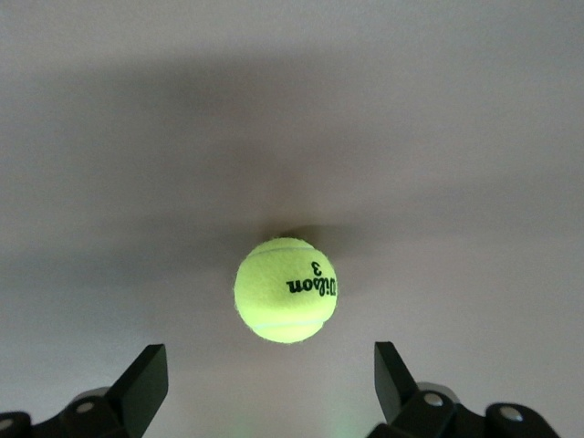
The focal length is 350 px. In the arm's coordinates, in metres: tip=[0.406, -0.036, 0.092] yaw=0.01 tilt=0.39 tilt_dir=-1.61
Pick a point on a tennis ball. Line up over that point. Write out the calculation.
Tennis ball: at (285, 289)
Spot straight below the gripper: (275, 294)
Gap right in the image ≈ 0.005 m
Gap up in the image ≈ 0.002 m
Image right, in the arm's axes = (cos(yaw), sin(yaw)) = (cos(0.01), sin(0.01)) = (1.000, 0.010)
Image up, in the arm's axes = (-sin(yaw), cos(yaw)) = (-0.010, 1.000)
Move = gap right · image right + gap up · image up = 0.005 · (1.000, 0.010) + 0.002 · (-0.010, 1.000) = (0.005, 0.002) m
Target = tip + move = (0.406, -0.036) + (0.005, 0.002) = (0.411, -0.034) m
Length of the move = √(0.005² + 0.002²) = 0.005 m
Lined up to begin with (within 0.02 m)? 0.005 < 0.02, so yes
